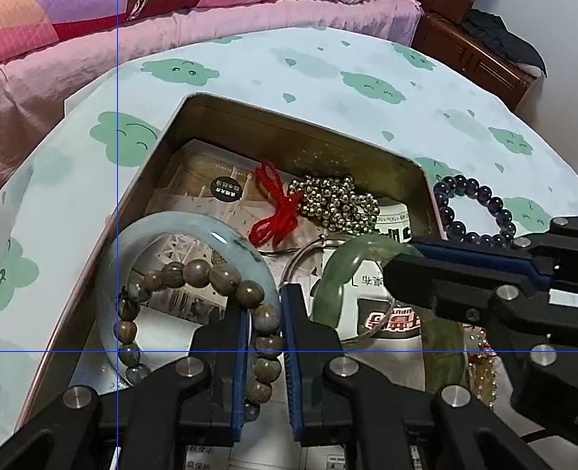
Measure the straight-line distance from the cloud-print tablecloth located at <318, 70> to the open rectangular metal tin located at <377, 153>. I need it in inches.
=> Approx. 6.6 inches.
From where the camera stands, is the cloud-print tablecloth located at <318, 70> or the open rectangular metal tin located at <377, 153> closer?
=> The open rectangular metal tin.
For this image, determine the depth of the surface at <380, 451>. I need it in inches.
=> Approx. 2.3 inches.
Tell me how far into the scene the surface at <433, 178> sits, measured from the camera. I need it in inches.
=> Approx. 11.1 inches.
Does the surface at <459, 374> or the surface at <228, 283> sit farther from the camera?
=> The surface at <459, 374>.
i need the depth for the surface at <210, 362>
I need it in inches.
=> Approx. 3.3 inches.
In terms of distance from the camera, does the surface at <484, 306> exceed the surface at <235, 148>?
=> No.
